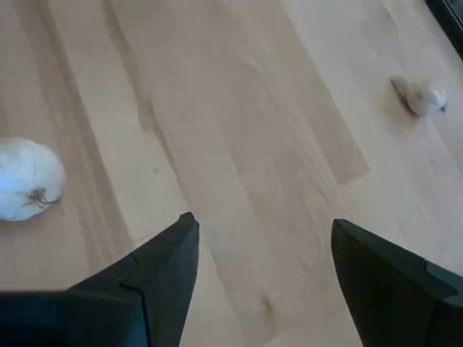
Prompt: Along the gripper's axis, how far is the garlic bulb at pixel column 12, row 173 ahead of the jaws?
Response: about 2 in

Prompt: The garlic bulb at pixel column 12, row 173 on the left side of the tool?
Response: yes

